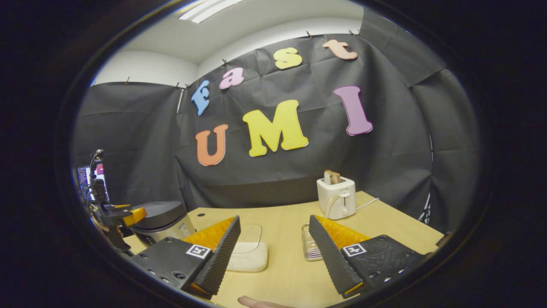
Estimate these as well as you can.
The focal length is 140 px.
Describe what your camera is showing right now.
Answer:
A fisheye view shows two black and yellow gripper fingers over a light wooden table holding a few objects, with black cloth behind it and colourful letters spelling "Fast UMI".
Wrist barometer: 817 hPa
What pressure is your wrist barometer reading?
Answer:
My wrist barometer reads 817 hPa.
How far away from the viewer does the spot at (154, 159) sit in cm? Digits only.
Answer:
82.8
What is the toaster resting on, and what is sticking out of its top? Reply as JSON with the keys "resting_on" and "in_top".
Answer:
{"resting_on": "table", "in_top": "bread slices"}
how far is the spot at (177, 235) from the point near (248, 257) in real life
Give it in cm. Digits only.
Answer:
23.3
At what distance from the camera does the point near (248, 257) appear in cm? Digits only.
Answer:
30.9
